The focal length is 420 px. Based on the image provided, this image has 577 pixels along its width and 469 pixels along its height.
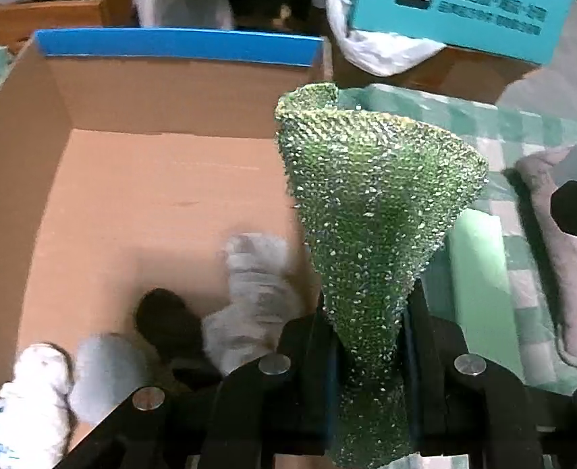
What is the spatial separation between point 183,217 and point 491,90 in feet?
1.94

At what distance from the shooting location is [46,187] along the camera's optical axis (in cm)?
30.4

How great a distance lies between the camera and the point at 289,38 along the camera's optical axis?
9.86 inches

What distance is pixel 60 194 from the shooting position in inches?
12.25

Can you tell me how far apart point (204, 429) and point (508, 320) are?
11.50 inches

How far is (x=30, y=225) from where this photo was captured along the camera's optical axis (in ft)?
0.92

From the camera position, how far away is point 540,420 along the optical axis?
0.06m

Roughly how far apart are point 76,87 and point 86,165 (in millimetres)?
66

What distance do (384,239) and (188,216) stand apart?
0.824ft

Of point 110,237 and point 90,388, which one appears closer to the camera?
point 90,388

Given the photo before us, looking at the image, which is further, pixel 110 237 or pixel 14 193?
pixel 110 237

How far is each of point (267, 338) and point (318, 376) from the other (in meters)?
0.12

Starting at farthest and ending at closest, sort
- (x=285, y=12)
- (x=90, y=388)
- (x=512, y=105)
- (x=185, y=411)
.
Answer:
(x=512, y=105), (x=285, y=12), (x=90, y=388), (x=185, y=411)

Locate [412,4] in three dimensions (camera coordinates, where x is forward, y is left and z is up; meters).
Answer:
(0.469, -0.157, 0.304)

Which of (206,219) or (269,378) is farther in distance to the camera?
(206,219)

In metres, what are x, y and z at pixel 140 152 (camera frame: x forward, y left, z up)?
(0.335, 0.129, 0.066)

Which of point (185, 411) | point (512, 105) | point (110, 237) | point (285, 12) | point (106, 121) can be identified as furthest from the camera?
point (512, 105)

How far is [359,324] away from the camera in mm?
89

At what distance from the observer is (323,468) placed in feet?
0.72

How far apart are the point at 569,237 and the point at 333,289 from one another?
0.30 metres

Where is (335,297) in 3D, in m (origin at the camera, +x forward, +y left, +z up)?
(0.088, -0.010, -0.014)

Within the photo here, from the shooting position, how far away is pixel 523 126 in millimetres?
374

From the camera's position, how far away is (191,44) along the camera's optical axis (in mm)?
257
